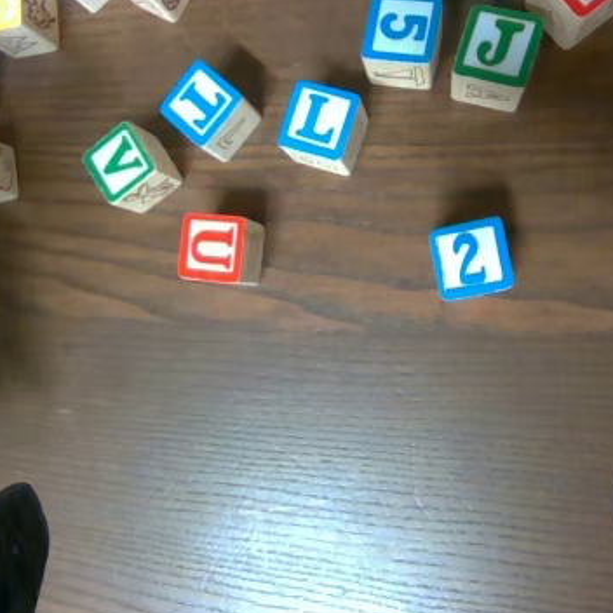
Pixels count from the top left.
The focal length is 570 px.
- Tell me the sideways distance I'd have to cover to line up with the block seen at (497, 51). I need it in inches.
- 2.9 inches right
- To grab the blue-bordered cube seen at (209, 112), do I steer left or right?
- left
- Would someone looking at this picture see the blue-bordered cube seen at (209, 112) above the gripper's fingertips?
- yes
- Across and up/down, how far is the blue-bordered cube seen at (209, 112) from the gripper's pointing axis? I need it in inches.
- 1.8 inches left / 1.8 inches up
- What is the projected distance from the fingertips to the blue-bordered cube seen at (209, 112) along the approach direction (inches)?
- 7.7 inches
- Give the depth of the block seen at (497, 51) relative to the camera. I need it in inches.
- 8.9 inches
